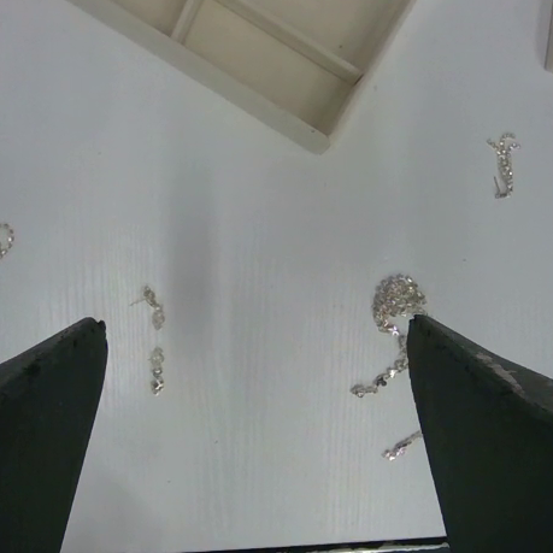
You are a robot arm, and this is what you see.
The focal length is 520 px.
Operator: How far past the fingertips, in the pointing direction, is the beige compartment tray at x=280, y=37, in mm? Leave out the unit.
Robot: 215
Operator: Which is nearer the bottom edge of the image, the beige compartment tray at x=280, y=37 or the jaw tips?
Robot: the jaw tips
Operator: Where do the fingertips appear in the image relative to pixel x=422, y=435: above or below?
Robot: above
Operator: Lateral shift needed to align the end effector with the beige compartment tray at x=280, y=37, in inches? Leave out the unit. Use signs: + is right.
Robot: 0.6
